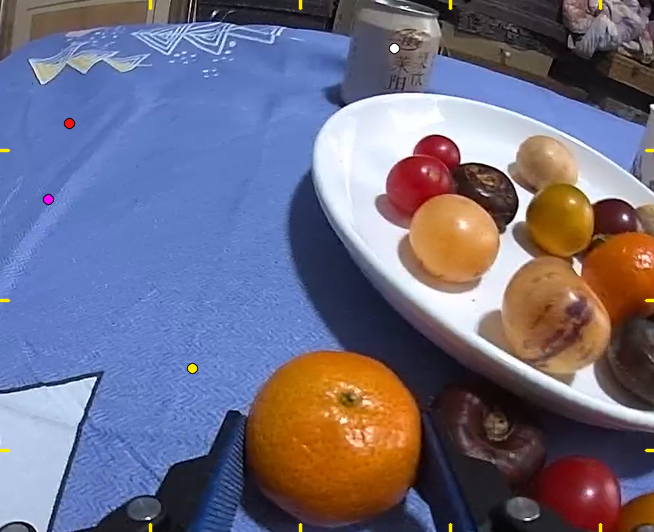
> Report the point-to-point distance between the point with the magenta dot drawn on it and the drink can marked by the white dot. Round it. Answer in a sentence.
The actual distance between the point with the magenta dot drawn on it and the drink can marked by the white dot is close to 9 inches.
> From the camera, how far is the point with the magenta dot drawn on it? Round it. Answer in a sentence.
Relative to the camera, the point with the magenta dot drawn on it sits at a depth of 8 inches.
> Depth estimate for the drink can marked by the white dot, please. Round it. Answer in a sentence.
The distance between the lens and the drink can marked by the white dot is 11 inches.
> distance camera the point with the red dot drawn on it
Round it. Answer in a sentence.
The point with the red dot drawn on it has a depth from the camera of 11 inches.
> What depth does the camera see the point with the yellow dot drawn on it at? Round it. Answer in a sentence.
In this image, the depth of the point with the yellow dot drawn on it is roughly 6 inches.
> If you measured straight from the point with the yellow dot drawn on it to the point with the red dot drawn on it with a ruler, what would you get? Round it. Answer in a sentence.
From the point with the yellow dot drawn on it to the point with the red dot drawn on it it is 9 inches.
